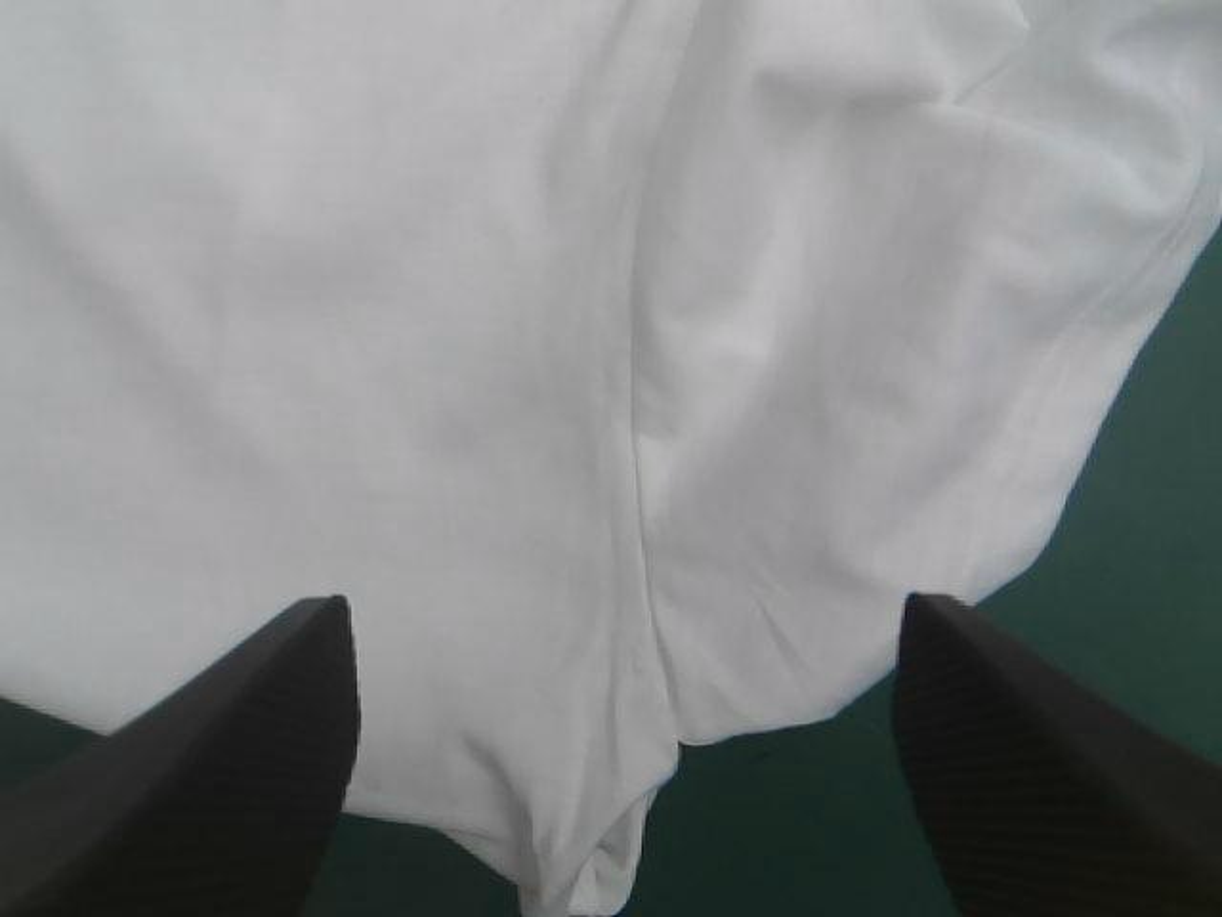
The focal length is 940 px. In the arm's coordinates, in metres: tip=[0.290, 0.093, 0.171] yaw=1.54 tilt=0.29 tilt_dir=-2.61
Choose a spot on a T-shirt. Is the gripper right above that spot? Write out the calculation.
T-shirt: pixel (621, 342)
Where the gripper would land: (678, 506)
Offset right in the image ≈ -0.013 m
Offset up in the image ≈ 0.038 m
Image right, in the arm's axes = (cos(yaw), sin(yaw)) = (cos(1.54), sin(1.54)) = (0.031, 1.000)
Image up, in the arm's axes = (-sin(yaw), cos(yaw)) = (-1.000, 0.031)
Move = offset right × image right + offset up × image up = -0.013 × (0.031, 1.000) + 0.038 × (-1.000, 0.031) = (-0.038, -0.012) m
Goal = tip + move = (0.290, 0.093) + (-0.038, -0.012) = (0.252, 0.081) m
Distance to move = √((-0.038)² + (-0.012)²) = 0.040 m
Lined up (within 0.02 m)? 0.040 ≥ 0.02, so no
